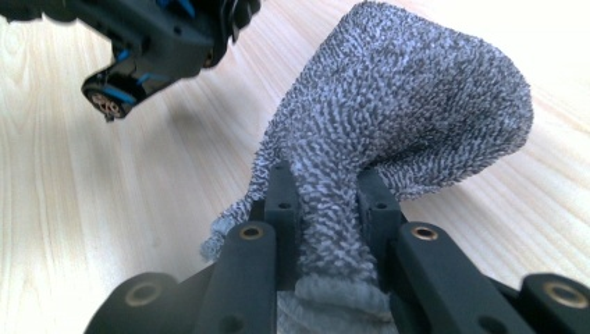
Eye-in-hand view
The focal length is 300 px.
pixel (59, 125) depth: 25 cm
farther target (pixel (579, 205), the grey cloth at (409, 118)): Pixel (579, 205)
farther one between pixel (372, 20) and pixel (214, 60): Pixel (214, 60)
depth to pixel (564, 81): 20 cm
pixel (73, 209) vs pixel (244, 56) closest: Pixel (73, 209)
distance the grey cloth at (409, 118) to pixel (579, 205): 14 cm
